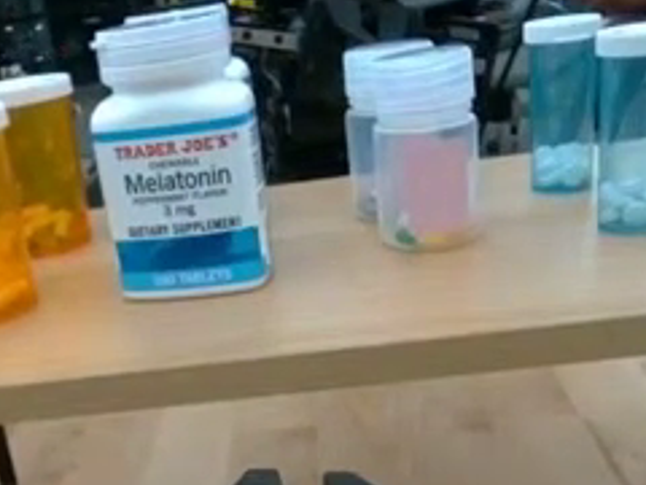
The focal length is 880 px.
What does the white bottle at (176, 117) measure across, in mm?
49 mm

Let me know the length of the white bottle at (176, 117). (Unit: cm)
8.2 cm

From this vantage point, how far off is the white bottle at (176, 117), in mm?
256 mm

